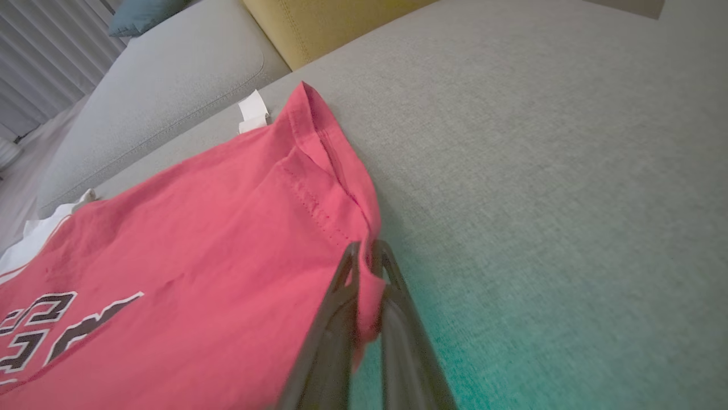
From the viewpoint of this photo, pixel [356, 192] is 152 mm away.
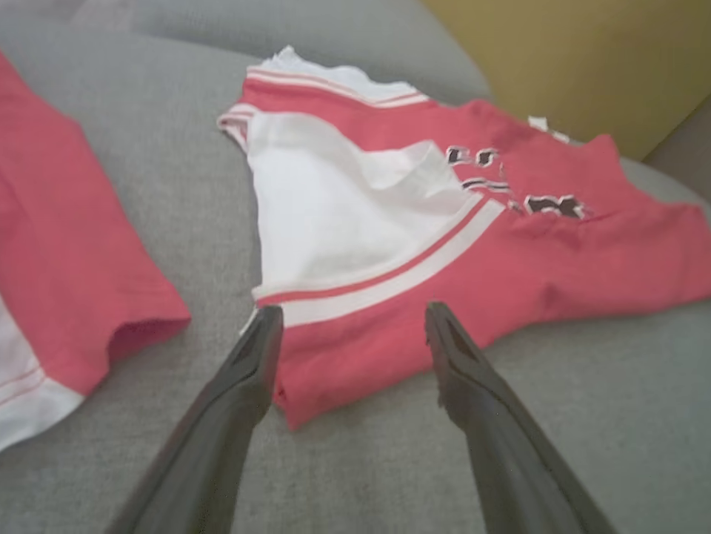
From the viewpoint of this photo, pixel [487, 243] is 190 mm away.
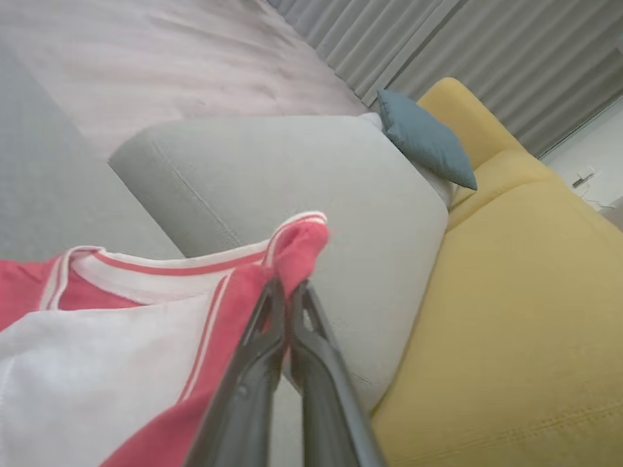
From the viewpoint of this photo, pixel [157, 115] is 1133 mm away.
